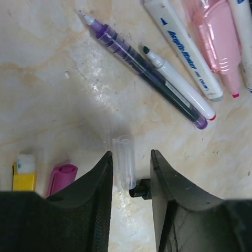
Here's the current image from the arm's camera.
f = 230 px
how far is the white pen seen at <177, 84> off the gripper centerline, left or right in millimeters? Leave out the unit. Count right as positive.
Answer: 29
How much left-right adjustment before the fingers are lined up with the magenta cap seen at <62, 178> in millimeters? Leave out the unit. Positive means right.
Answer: -43
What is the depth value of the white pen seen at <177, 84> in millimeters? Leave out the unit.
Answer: 151
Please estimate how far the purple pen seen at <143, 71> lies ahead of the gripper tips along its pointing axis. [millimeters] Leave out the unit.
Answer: 31
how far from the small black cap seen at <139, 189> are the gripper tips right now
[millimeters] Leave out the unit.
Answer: 40
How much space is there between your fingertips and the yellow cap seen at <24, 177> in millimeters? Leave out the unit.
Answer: 65
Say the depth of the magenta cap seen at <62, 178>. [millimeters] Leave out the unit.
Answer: 137
